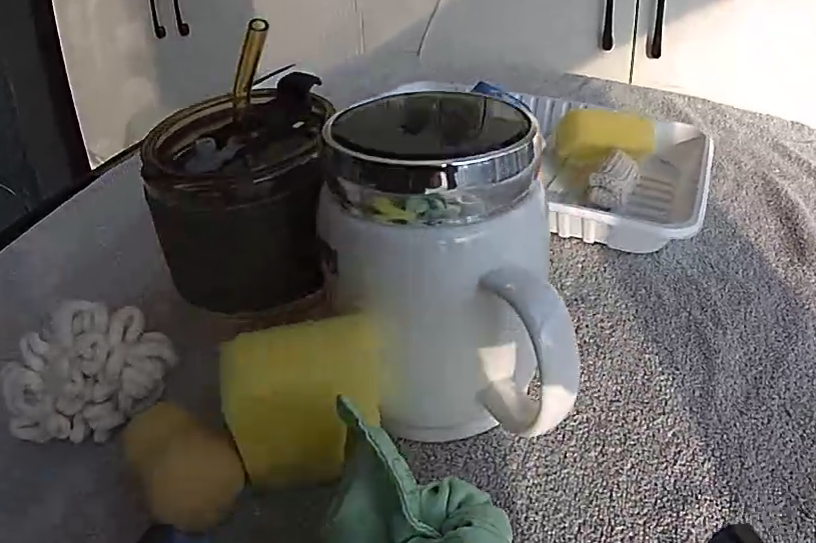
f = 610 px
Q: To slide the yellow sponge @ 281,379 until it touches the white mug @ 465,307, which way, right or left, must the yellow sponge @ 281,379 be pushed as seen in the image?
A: right
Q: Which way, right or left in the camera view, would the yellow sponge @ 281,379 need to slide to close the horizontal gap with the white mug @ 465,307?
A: right
